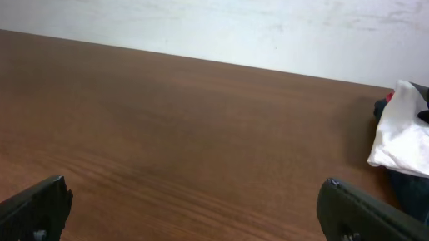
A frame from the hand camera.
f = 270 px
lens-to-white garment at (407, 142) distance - 0.294 m
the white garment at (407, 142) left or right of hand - Right
